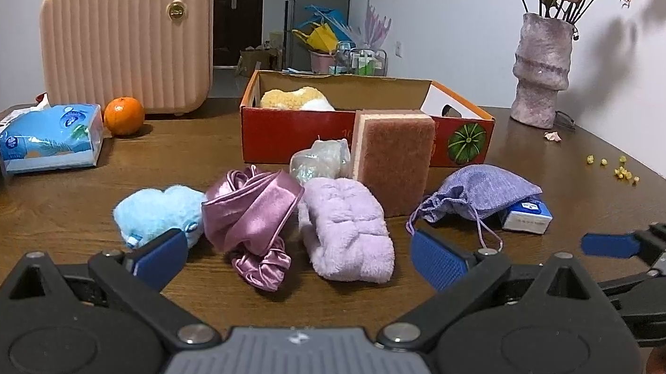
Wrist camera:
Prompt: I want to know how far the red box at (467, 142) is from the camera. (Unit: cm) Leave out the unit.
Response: 42.5

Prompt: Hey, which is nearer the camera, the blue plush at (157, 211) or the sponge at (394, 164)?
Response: blue plush

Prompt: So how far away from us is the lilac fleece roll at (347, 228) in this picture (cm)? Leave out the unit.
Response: 24.9

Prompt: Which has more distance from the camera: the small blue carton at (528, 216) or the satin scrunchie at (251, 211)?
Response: small blue carton

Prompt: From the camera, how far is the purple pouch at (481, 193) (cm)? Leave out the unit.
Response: 30.8

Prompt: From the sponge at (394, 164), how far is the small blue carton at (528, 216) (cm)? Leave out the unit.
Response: 15.4

